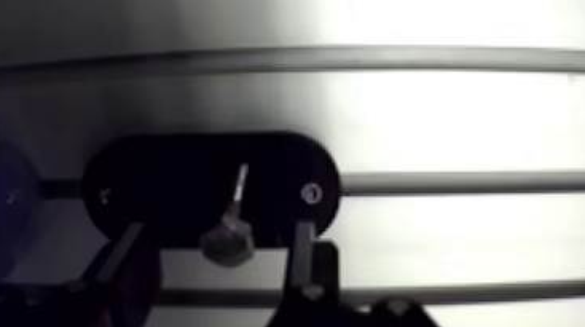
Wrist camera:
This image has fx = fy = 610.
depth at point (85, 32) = 0.23 m
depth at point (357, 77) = 0.23 m
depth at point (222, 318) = 0.26 m
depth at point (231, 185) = 0.23 m
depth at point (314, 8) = 0.22 m
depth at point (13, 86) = 0.24 m
